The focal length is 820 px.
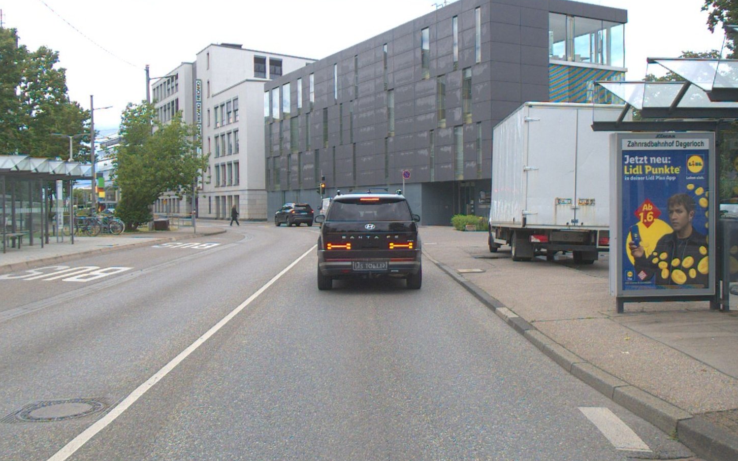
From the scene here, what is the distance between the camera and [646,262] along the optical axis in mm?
10493

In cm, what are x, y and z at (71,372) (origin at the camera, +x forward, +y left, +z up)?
(792, 286, -131)

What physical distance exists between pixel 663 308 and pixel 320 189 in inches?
2323

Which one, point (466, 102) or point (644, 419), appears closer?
point (644, 419)

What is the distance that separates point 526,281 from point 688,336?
6185 mm

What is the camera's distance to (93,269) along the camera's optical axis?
69.6ft

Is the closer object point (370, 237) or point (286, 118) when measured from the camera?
point (370, 237)

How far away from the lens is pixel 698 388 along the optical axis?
20.9 feet

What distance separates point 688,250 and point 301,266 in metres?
11.6

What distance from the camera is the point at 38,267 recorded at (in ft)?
70.4

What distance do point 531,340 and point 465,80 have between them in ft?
137

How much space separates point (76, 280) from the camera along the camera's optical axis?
59.8ft

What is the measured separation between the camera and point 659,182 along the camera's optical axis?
1048 centimetres

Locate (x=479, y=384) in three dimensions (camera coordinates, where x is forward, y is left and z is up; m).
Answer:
(7.18, -0.97, -1.28)

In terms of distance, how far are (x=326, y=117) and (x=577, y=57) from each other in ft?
77.7

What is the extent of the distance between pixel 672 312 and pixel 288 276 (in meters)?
9.16

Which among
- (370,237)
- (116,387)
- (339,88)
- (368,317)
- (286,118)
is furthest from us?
(286,118)

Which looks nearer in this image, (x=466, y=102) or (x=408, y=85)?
(x=466, y=102)

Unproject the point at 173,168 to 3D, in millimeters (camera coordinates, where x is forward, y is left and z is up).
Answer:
(43812, 10422, 3158)

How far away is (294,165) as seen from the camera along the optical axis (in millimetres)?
76038

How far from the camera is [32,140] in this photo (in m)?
43.9

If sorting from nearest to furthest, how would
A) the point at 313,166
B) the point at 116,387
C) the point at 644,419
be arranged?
1. the point at 644,419
2. the point at 116,387
3. the point at 313,166

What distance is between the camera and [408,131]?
55955mm
